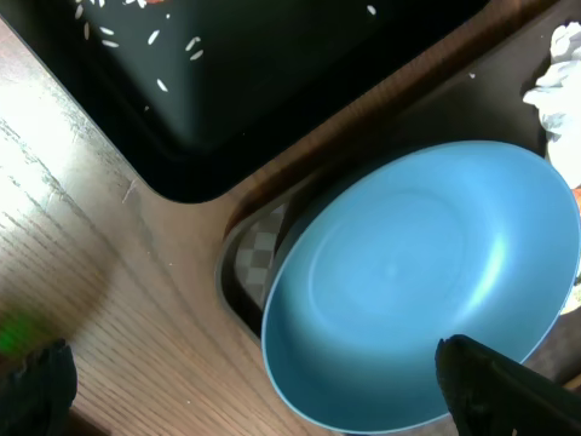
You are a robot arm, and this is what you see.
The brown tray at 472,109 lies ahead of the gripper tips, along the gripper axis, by 16.9 centimeters.
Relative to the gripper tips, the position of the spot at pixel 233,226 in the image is higher.
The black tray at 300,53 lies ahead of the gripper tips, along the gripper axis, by 14.7 centimeters.
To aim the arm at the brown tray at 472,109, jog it 13.3 centimeters right and 2.8 centimeters up.
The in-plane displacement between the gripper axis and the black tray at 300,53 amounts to 2.5 centimeters right and 5.9 centimeters up.
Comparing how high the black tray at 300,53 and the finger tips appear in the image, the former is higher.
